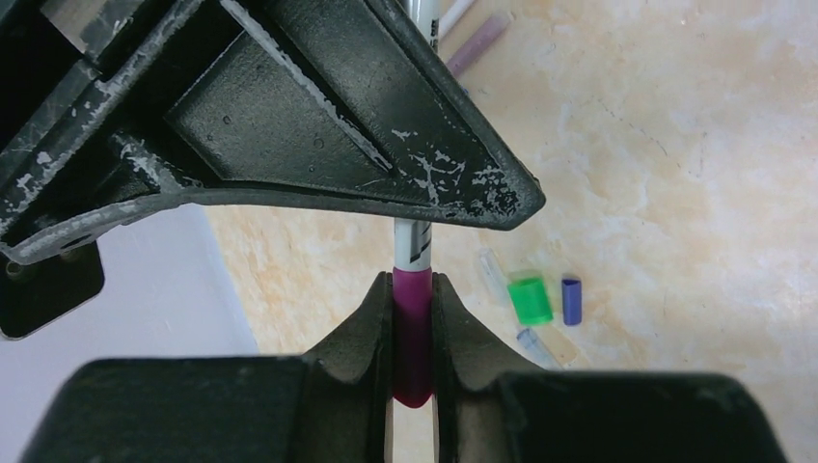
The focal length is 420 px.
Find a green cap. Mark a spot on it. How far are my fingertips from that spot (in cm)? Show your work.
Where the fingertips would meet: at (415, 285), depth ≈ 14.9 cm
Green cap: at (527, 289), depth ≈ 29.0 cm
Ahead = object depth - fingertip depth = 29.0 - 14.9 = 14.1 cm
Right of the fingertips ≈ 7.8 cm
Down from the fingertips ≈ 2.1 cm
Total distance = √(ahead² + right² + down²) = √(14.1² + 7.8² + 2.1²) = 16.2 cm
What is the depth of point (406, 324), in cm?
11.3
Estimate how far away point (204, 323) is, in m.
0.591
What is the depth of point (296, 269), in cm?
48.5
